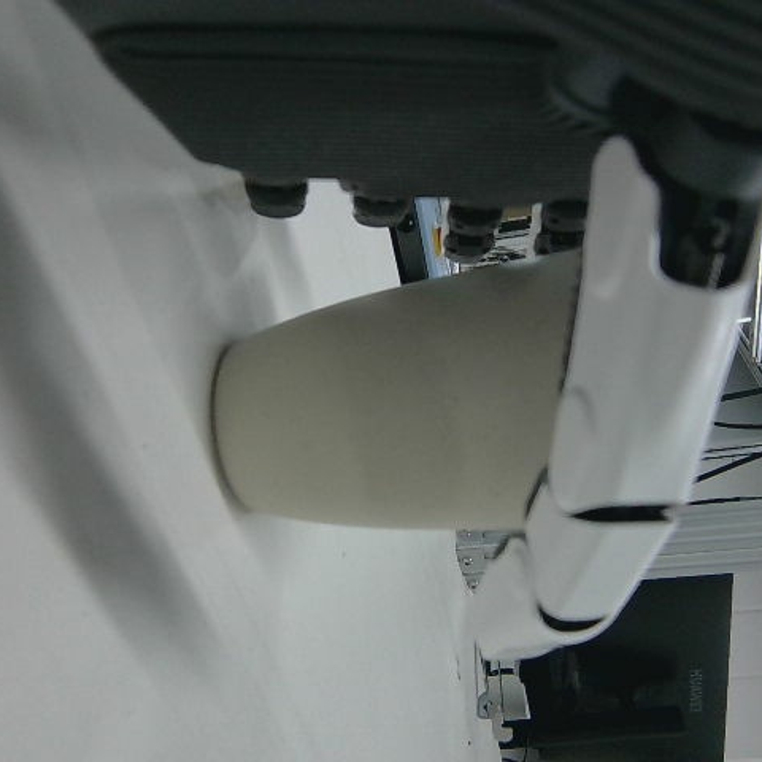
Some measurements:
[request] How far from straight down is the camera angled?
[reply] 78 deg
